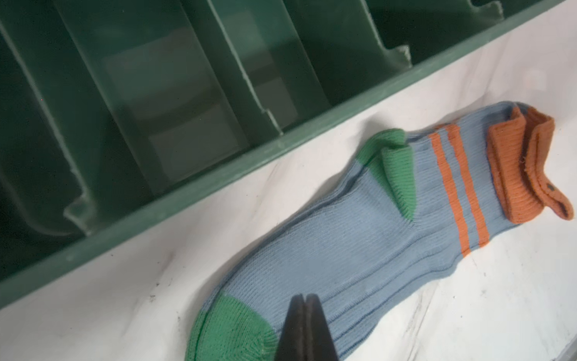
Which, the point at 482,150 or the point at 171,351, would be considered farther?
the point at 482,150

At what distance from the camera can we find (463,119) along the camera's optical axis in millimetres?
190

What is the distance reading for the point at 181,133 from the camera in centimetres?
15.0

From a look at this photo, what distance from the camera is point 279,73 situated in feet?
0.533

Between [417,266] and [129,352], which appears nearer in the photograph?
[129,352]

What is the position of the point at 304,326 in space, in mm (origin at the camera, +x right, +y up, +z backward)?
(5, -40, -79)

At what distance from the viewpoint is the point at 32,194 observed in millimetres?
136

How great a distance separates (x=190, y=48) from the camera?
15.0cm

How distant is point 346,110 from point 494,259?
0.209m

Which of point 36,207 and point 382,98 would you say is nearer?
point 382,98

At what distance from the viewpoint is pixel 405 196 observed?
0.171 meters

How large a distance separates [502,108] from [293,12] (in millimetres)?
171

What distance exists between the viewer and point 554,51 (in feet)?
0.742

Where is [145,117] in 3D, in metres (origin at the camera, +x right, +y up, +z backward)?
(-0.077, 0.033, -0.145)

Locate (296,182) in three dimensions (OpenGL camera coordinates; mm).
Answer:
(6, -1, -166)

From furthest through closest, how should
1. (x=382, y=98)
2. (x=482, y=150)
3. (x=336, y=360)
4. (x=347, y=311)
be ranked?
(x=482, y=150), (x=347, y=311), (x=382, y=98), (x=336, y=360)

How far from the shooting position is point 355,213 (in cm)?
17.2

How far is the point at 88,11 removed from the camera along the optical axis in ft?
0.456

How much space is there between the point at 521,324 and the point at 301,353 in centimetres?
24.8

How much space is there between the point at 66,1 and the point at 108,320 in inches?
6.10

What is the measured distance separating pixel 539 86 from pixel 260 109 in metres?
0.282

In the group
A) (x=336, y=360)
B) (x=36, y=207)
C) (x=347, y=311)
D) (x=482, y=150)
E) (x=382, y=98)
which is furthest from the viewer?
(x=482, y=150)

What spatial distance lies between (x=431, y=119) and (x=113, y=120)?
0.685 feet
